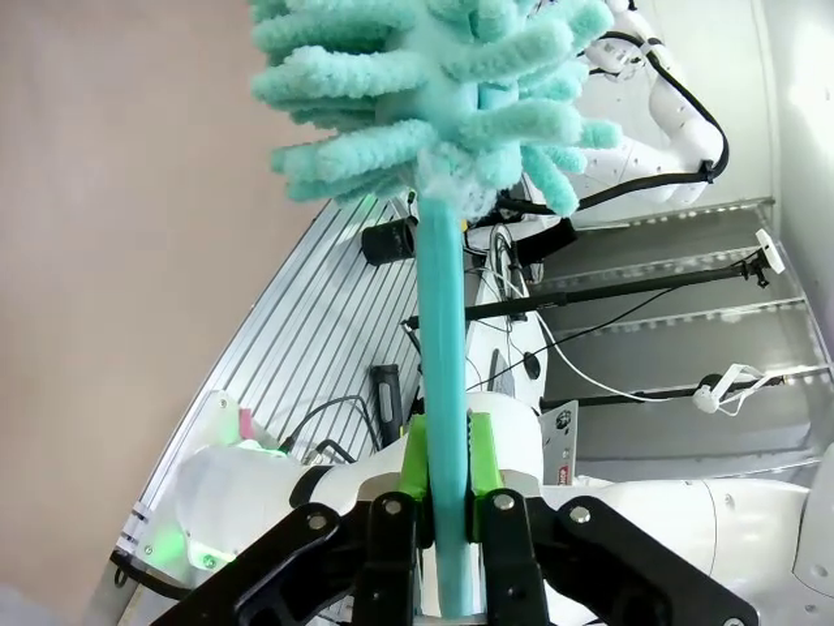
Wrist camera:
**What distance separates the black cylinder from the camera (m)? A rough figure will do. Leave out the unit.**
0.90

